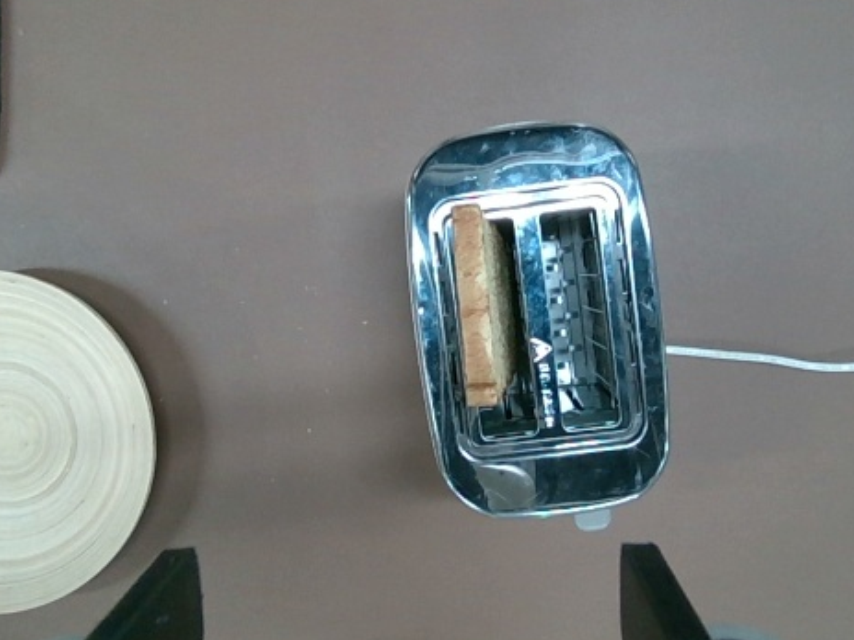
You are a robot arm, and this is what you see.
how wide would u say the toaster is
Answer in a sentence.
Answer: The span of the toaster from edge to edge is 15.3cm.
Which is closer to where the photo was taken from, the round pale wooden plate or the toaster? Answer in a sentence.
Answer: Looking at the round pale wooden plate and the toaster, what sits nearer the lens is the toaster.
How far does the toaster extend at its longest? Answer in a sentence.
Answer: The longest side of the toaster is approximately 24.6cm.
